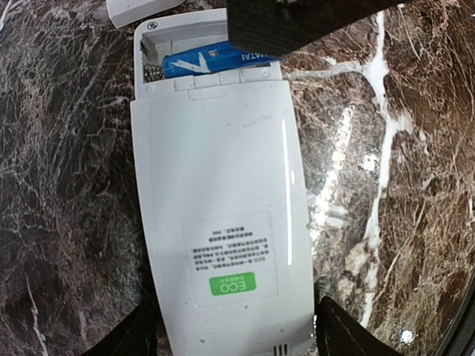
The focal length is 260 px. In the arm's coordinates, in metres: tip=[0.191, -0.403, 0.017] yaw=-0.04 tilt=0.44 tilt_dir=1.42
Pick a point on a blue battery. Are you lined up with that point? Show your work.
Blue battery: at (211, 58)
Spot straight below the gripper: (237, 313)
Error right in the picture ≈ -0.008 m
Error up in the picture ≈ 0.094 m
Picture right, in the arm's axes = (cos(yaw), sin(yaw)) = (cos(-0.04), sin(-0.04)) = (0.999, -0.040)
Picture up, in the arm's axes = (-sin(yaw), cos(yaw)) = (0.040, 0.999)
Move = error right × picture right + error up × picture up = -0.008 × (0.999, -0.040) + 0.094 × (0.040, 0.999) = (-0.004, 0.094) m
Goal = tip + move = (0.191, -0.403) + (-0.004, 0.094) = (0.187, -0.309) m
Distance to move = √((-0.004)² + 0.094²) = 0.094 m
Lined up (within 0.02 m)? 0.094 ≥ 0.02, so no
